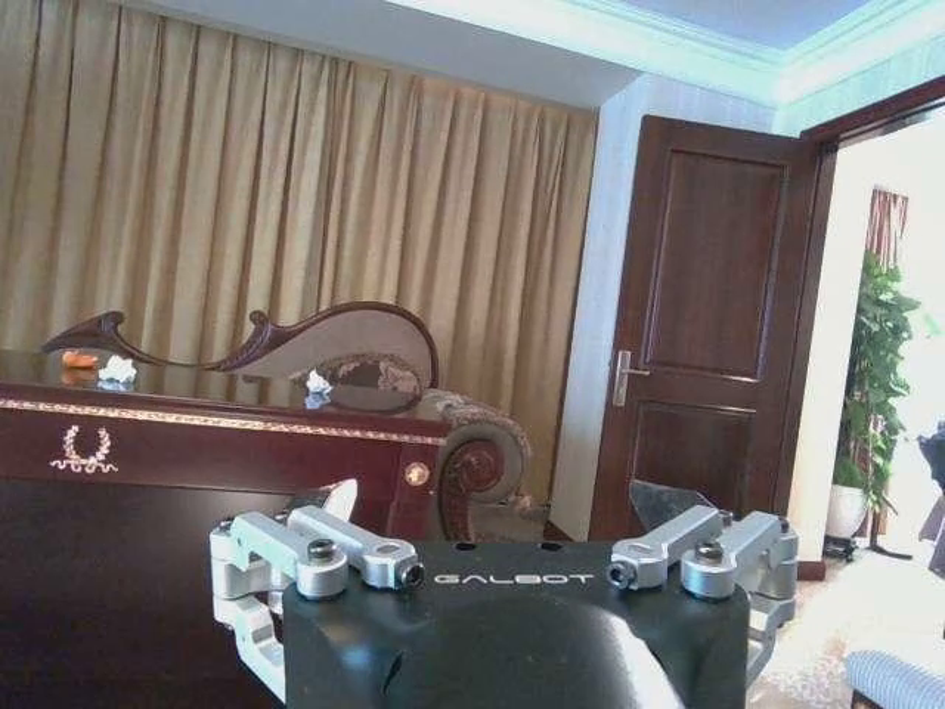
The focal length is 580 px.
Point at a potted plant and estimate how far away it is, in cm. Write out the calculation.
Position in the image: (871, 427)
Edge pixels: (860, 524), (889, 269)
Size in the image = √((889 − 860)² + (524 − 269)²) = 257 px
Real size ≈ 140.9 cm
Distance = focal length × real size ÷ size in the image = 580 × 140.9 ÷ 257 = 318.0 cm
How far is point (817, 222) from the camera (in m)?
2.504
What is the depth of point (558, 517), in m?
2.880
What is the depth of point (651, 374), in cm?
248.4
